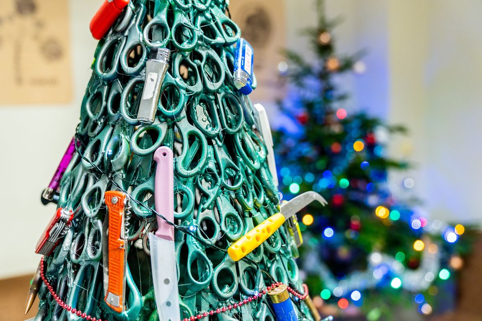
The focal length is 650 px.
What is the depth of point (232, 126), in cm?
75.4
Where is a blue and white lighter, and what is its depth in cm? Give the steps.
Position in the image: (243, 67)
Edges: (243, 38), (244, 94)
Size in pixels = √((244 − 243)² + (94 − 38)²) = 56 px
Physical size ≈ 6.7 cm
Distance from the camera = focal length × physical size ÷ size in pixels = 650 × 6.7 ÷ 56 = 77.8 cm
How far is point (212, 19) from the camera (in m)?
0.760
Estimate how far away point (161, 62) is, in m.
0.704
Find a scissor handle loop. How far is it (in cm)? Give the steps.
Position in the image: (143, 130)
Edges: (132, 151), (166, 123)
Size in pixels = √((166 − 132)² + (151 − 123)²) = 44 px
Physical size ≈ 4.8 cm
Distance from the camera = focal length × physical size ÷ size in pixels = 650 × 4.8 ÷ 44 = 70.9 cm
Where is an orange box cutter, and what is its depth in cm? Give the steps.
Position in the image: (116, 250)
Edges: (116, 190), (116, 311)
Size in pixels = 311 − 190 = 121 px
Physical size ≈ 12.5 cm
Distance from the camera = focal length × physical size ÷ size in pixels = 650 × 12.5 ÷ 121 = 67.1 cm
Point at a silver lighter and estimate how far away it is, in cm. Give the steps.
Position in the image: (152, 84)
Edges: (144, 122), (161, 48)
Size in pixels = √((161 − 144)² + (122 − 48)²) = 76 px
Physical size ≈ 8.3 cm
Distance from the camera = focal length × physical size ÷ size in pixels = 650 × 8.3 ÷ 76 = 71.0 cm
